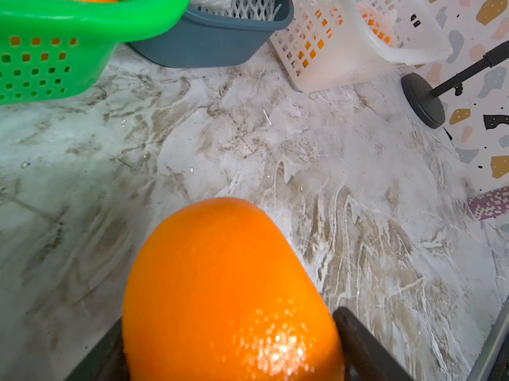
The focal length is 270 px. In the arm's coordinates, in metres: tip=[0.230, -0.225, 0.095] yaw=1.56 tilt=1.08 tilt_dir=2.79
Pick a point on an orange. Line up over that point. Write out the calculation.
Orange: pixel (229, 328)
Spot straight below the gripper: (234, 323)
Gap right in the image ~ -0.018 m
Gap up in the image ~ -0.002 m
Image right, in the arm's axes = (cos(yaw), sin(yaw)) = (cos(1.56), sin(1.56)) = (0.011, 1.000)
Image up, in the arm's axes = (-sin(yaw), cos(yaw)) = (-1.000, 0.011)
Move = gap right * image right + gap up * image up = -0.018 * (0.011, 1.000) + (-0.002) * (-1.000, 0.011) = (0.002, -0.018) m
Target = tip + move = (0.230, -0.225) + (0.002, -0.018) = (0.232, -0.243) m
Distance to move = sqrt(0.002**2 + (-0.018)**2) = 0.018 m
Lined up before moving (within 0.02 m)? 0.018 < 0.02, so yes
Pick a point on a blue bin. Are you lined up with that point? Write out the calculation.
Blue bin: pixel (208, 41)
Spot straight below the gripper: (234, 323)
Gap right in the image ~ -0.003 m
Gap up in the image ~ 0.175 m
Image right, in the arm's axes = (cos(yaw), sin(yaw)) = (cos(1.56), sin(1.56)) = (0.011, 1.000)
Image up, in the arm's axes = (-sin(yaw), cos(yaw)) = (-1.000, 0.011)
Move = gap right * image right + gap up * image up = -0.003 * (0.011, 1.000) + 0.175 * (-1.000, 0.011) = (-0.175, -0.001) m
Target = tip + move = (0.230, -0.225) + (-0.175, -0.001) = (0.055, -0.226) m
Distance to move = sqrt((-0.175)**2 + (-0.001)**2) = 0.175 m
Lined up (within 0.02 m)? 0.175 >= 0.02, so no
